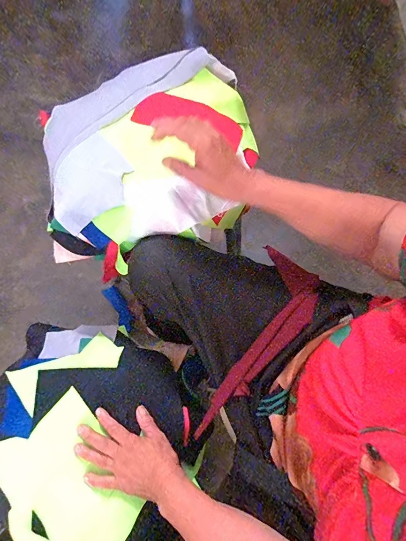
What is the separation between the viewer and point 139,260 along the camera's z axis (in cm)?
56.1

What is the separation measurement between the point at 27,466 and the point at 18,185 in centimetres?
80.1

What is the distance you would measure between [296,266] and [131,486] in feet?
1.315

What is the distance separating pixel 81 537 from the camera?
0.456m

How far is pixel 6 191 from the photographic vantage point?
0.974 meters

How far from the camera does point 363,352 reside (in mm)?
279

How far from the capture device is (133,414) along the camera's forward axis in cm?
50.0

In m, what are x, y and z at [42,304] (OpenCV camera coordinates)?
(-0.446, 0.096, 0.890)

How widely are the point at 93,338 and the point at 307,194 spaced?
0.424 m

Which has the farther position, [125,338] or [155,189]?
[125,338]

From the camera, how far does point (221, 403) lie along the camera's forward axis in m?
0.452

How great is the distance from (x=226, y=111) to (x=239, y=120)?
0.027 metres

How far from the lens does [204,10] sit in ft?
3.696

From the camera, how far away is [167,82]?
22.18 inches

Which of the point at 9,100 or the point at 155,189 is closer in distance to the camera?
the point at 155,189

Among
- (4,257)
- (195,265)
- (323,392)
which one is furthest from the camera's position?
(4,257)

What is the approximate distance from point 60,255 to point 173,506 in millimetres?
390

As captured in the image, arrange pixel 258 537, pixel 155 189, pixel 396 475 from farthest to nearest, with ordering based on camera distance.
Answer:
pixel 155 189
pixel 258 537
pixel 396 475

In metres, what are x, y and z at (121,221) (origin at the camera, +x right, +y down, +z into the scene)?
(-0.124, -0.074, 0.484)

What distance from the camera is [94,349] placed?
54.9 centimetres

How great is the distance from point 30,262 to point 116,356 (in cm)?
54.3

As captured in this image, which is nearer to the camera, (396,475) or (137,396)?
(396,475)

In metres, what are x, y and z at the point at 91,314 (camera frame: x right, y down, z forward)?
(-0.314, 0.124, 0.897)
